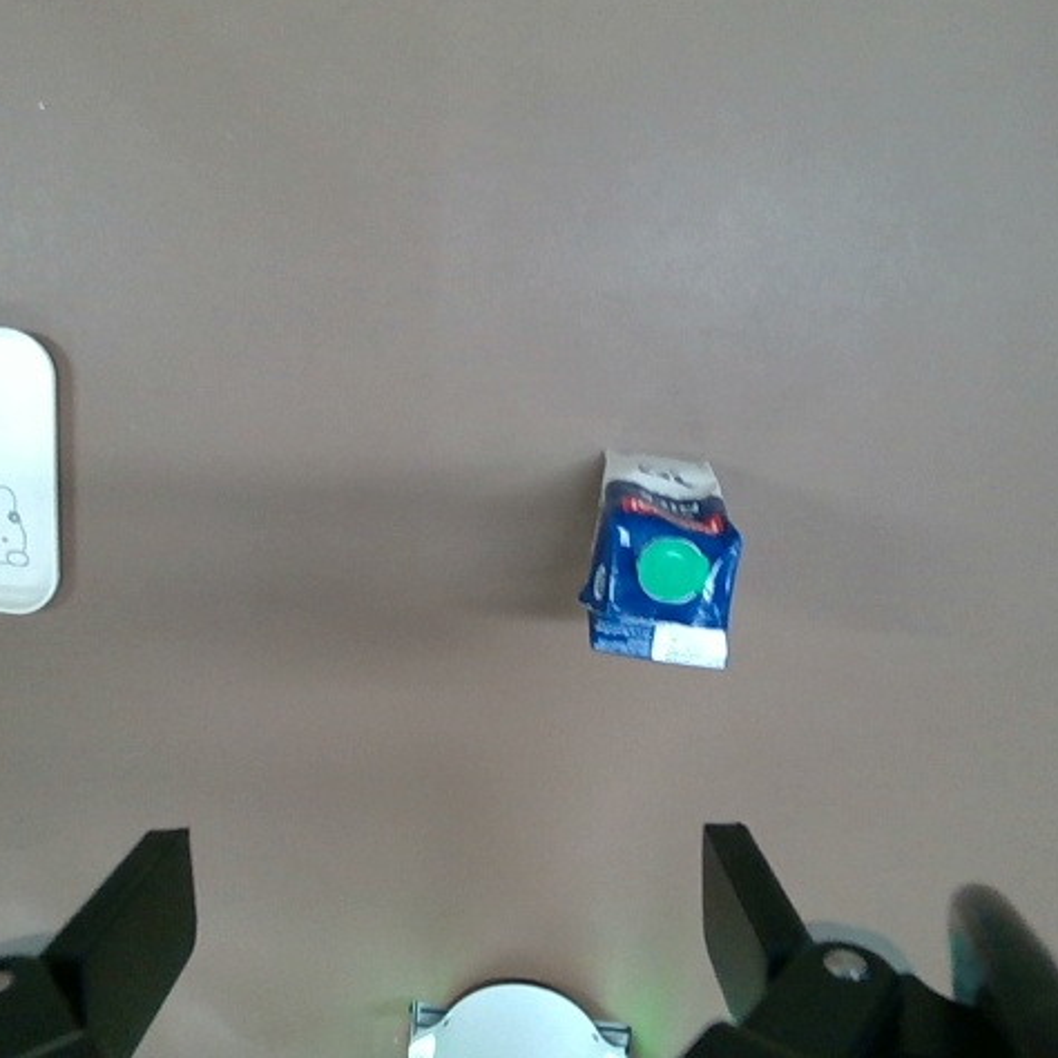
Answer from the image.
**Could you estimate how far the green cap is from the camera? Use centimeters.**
Close to 44.0 centimeters.

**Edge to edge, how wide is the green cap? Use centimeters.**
Just about 3.6 centimeters.

